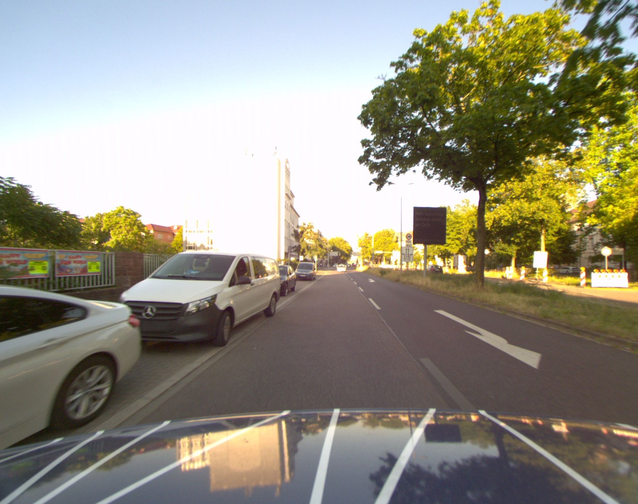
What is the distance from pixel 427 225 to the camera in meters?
19.8

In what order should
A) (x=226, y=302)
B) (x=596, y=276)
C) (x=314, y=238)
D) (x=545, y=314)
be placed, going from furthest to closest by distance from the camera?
(x=314, y=238)
(x=596, y=276)
(x=545, y=314)
(x=226, y=302)

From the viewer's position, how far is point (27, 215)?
49.7 ft

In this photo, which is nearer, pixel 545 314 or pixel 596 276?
pixel 545 314

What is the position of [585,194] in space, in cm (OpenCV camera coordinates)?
(2561, -554, 2575)

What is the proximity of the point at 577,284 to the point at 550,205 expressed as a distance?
8.33m

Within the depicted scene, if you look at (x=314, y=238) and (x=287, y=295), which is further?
(x=314, y=238)

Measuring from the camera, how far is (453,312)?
28.6 feet

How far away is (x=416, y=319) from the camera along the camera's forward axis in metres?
7.91

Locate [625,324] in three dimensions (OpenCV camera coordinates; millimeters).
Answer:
(6550, 1544, 5509)

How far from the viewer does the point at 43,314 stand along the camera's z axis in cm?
279

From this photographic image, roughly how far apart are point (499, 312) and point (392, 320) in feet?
10.9

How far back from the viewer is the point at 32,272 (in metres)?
7.32

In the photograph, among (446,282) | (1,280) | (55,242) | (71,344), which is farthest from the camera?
(55,242)

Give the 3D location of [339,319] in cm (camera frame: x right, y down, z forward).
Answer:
(64, 202, 833)

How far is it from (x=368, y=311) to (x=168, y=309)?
6.47m

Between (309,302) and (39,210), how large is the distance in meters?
15.2

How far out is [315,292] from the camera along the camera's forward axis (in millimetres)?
16562

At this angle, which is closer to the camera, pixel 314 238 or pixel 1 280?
pixel 1 280

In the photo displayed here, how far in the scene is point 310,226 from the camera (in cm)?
6317

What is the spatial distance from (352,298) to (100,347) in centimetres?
1095

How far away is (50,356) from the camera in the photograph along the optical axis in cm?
258

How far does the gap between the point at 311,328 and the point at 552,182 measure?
110ft
